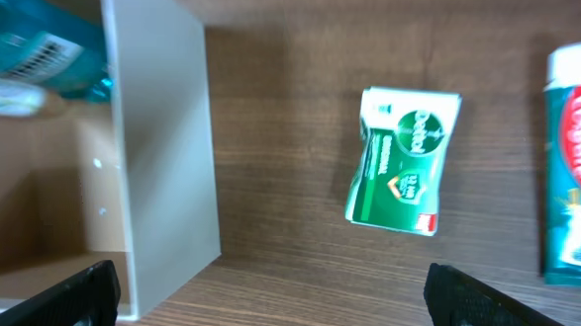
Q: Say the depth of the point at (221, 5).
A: 24.4 cm
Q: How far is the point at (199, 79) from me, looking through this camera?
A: 23.3 cm
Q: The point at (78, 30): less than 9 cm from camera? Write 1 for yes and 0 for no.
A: 0
